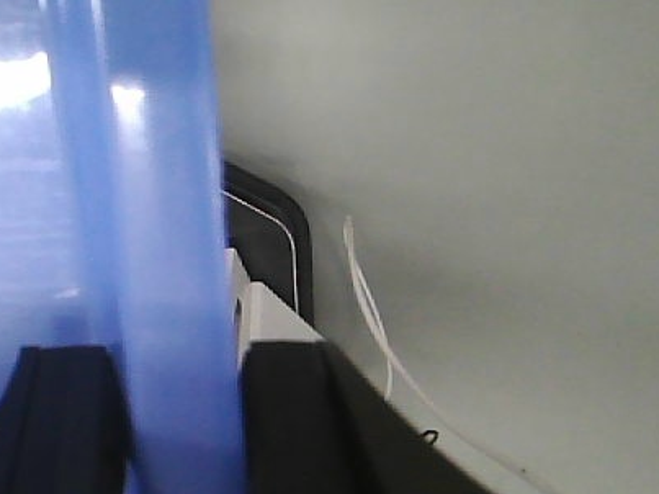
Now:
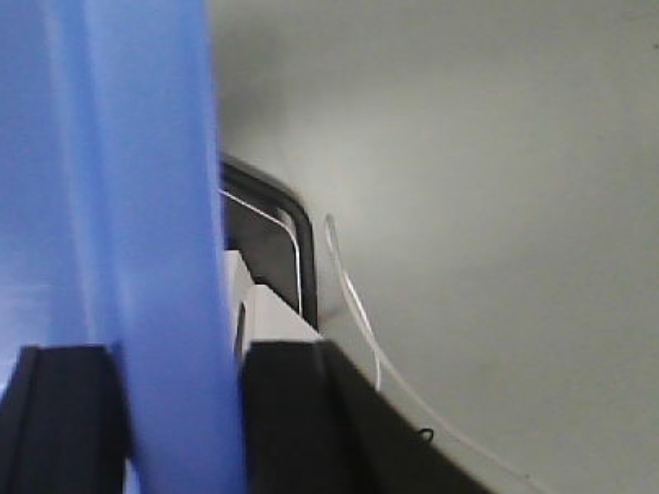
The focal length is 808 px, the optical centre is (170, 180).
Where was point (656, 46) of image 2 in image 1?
[650, 44]
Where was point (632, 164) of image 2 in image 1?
[626, 161]
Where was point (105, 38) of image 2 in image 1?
[107, 52]
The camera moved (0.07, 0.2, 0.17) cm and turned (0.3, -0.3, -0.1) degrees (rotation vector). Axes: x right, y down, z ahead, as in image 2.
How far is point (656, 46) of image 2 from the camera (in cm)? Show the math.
Match in image 1: (650, 44)
Lens distortion: small
Without the rotation = (650, 44) rotated by (-0.3, 0.3, 0.1) degrees = (656, 49)
Parallax in y = 49 - 46 = 3 px, too small to triangulate
Depth by eye ~ 94.7 cm
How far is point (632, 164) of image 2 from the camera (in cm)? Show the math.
Match in image 1: (626, 161)
Lens distortion: small
Without the rotation = (626, 161) rotated by (-0.3, 0.3, 0.1) degrees = (632, 166)
Parallax in y = 166 - 164 = 2 px, too small to triangulate
Depth by eye ~ 93.7 cm
